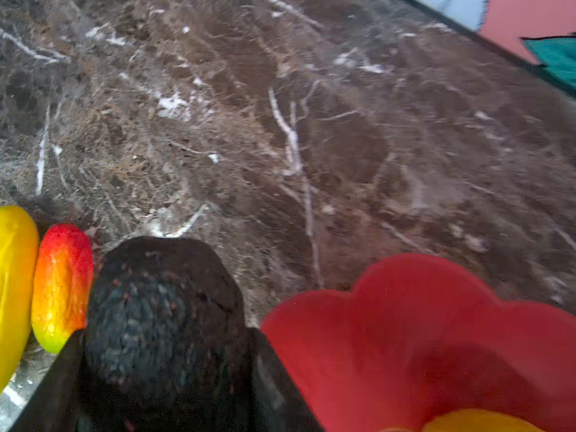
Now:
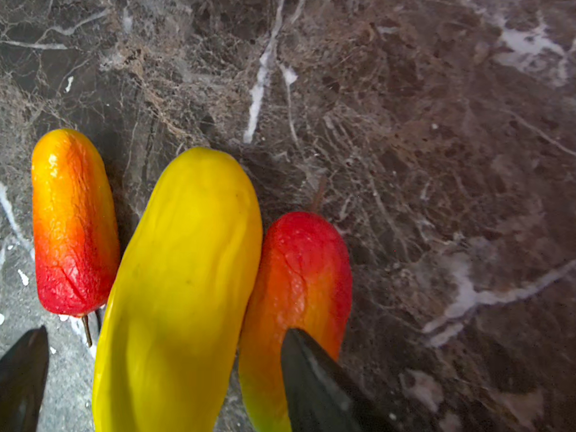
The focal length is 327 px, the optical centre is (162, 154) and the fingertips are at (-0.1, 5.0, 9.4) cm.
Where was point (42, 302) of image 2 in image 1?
out of view
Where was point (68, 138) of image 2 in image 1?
out of view
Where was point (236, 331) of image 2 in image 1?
[25, 298]
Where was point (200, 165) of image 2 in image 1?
out of view
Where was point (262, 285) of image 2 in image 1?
[39, 268]
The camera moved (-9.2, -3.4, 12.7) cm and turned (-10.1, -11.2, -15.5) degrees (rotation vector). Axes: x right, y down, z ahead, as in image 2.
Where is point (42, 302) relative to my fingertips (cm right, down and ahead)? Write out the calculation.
In image 1: out of view, so can't triangulate
Estimated depth ≈ 14.1 cm
Right of the camera ≈ -5.2 cm
Down from the camera ≈ 6.0 cm
From the fingertips = (right, down, depth) - fingertips = (-5.2, 6.0, 14.1) - (-0.1, 5.0, 9.4) = (-5.1, 1.0, 4.7) cm
Between the fingers? no
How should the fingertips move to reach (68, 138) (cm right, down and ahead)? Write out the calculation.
In image 1: out of view, so can't triangulate
Estimated depth ≈ 14.6 cm
Right of the camera = (x - centre x) * depth / focal length = (68 - 162) * 14.6 / 327 = -4.2 cm
Down from the camera = (y - centre y) * depth / focal length = (138 - 154) * 14.6 / 327 = -0.7 cm
From the fingertips = (right, down, depth) - fingertips = (-4.2, -0.7, 14.6) - (-0.1, 5.0, 9.4) = (-4.1, -5.7, 5.2) cm
Between the fingers? no
